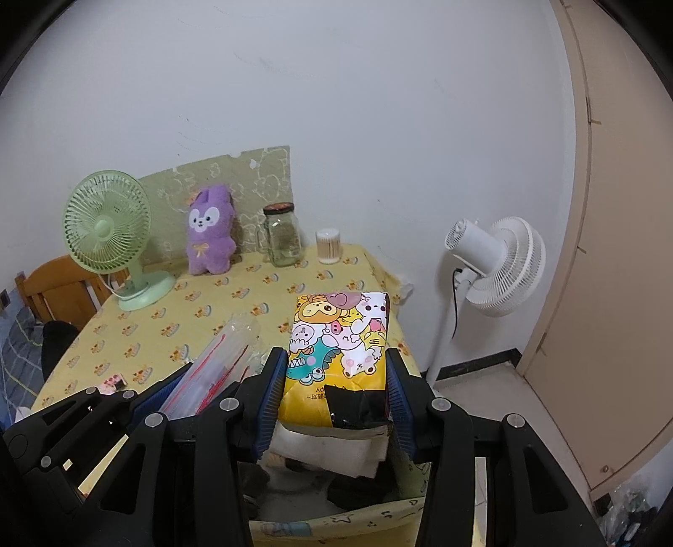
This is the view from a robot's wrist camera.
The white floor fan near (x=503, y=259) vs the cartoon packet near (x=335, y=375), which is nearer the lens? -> The cartoon packet
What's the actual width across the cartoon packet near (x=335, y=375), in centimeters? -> 4.2 cm
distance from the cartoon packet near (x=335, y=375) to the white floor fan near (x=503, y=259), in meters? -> 0.640 m
